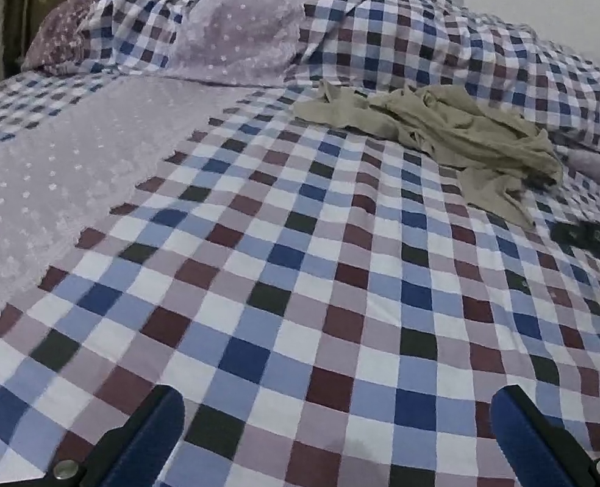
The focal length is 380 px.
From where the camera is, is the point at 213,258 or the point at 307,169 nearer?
the point at 213,258

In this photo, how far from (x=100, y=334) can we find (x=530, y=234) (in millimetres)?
413

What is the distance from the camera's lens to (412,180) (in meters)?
0.41

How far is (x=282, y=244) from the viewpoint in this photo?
0.924ft

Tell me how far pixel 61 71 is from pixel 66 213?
0.51 metres

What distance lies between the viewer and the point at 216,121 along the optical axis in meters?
0.45

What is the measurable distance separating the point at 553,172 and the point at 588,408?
354mm

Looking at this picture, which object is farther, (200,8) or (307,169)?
(200,8)

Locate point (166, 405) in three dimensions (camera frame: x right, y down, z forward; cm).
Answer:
(-3.8, 4.4, 9.3)

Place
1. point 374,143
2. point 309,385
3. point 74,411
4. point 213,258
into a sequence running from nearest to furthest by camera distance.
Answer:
point 74,411 < point 309,385 < point 213,258 < point 374,143

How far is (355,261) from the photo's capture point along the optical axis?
0.916ft

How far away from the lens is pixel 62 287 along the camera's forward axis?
0.21 meters

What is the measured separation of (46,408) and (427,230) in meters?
0.32

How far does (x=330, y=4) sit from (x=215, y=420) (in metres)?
0.65

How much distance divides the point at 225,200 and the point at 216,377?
0.562 ft

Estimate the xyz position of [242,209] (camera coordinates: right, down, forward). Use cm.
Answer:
(-4.7, -2.8, 30.9)

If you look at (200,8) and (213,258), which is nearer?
(213,258)

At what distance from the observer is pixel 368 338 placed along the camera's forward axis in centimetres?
22.1

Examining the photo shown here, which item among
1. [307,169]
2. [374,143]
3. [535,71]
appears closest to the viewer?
[307,169]

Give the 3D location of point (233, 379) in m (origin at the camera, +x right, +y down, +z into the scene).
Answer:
(-0.035, 0.069, 0.183)

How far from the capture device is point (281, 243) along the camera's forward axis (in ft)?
0.92

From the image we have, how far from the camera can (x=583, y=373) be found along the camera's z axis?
214 mm

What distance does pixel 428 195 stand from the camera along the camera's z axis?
38.7cm
